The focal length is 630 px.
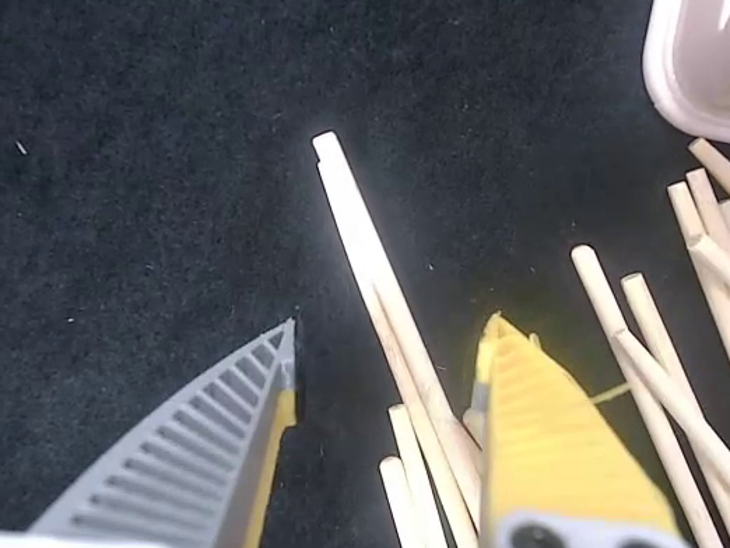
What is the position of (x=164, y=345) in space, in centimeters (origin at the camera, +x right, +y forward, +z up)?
(-5.1, 16.2, -1.8)

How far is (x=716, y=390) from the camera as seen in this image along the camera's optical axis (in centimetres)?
16.7

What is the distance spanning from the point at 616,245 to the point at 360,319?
69 millimetres

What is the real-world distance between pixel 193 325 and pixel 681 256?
0.13 meters

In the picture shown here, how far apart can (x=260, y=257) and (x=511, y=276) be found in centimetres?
6.4

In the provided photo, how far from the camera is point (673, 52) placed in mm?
157

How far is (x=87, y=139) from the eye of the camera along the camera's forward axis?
6.29 inches

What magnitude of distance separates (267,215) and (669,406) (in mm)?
114

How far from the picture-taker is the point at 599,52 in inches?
6.37

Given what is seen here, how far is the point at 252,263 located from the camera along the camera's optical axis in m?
0.16

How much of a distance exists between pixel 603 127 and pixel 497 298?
0.05m

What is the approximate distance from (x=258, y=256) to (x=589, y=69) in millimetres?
98

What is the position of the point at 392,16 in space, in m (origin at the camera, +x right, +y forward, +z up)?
(0.007, 0.160, 0.066)

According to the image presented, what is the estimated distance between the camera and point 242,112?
0.16 m

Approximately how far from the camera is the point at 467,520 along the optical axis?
161mm

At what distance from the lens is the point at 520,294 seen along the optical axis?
16.4 cm

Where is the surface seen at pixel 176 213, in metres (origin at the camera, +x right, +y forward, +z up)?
(-0.048, 0.161, 0.015)

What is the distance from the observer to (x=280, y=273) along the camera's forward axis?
0.16 meters
